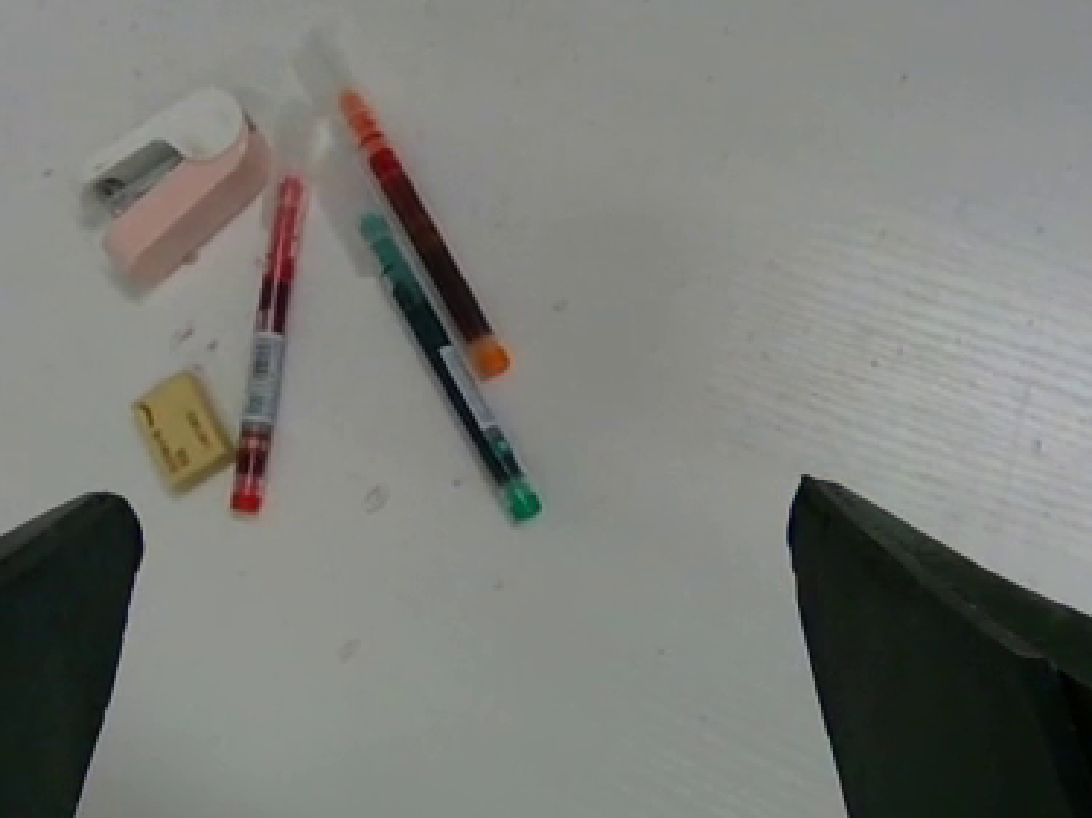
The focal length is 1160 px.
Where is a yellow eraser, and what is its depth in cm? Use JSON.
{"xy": [182, 429], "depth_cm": 36.7}
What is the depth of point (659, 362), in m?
0.355
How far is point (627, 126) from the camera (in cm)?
37.7
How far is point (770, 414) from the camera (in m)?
0.344
